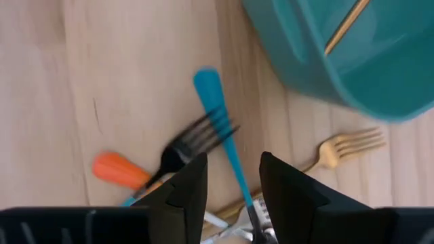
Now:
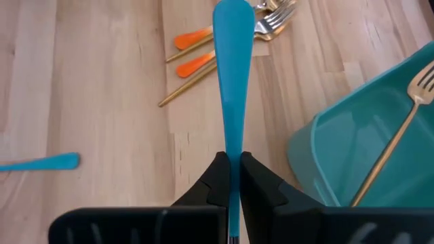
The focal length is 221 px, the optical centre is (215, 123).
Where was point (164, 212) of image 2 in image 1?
on the gripper
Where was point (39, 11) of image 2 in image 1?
out of view
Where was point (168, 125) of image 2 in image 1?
out of view
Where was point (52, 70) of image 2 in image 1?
out of view
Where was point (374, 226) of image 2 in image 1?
on the gripper
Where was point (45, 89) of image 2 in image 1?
out of view
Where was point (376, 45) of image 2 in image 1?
out of view
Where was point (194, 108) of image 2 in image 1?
out of view
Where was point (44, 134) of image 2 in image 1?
out of view
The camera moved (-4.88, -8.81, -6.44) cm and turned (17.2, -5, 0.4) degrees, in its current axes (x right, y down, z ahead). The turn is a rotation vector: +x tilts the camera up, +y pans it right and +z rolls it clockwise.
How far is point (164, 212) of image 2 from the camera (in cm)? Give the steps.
Match in image 1: it moves with the camera, so can't triangulate
Depth: about 3.5 cm
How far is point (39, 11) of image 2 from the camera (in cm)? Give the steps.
Match in image 1: out of view, so can't triangulate
Depth: about 28.6 cm
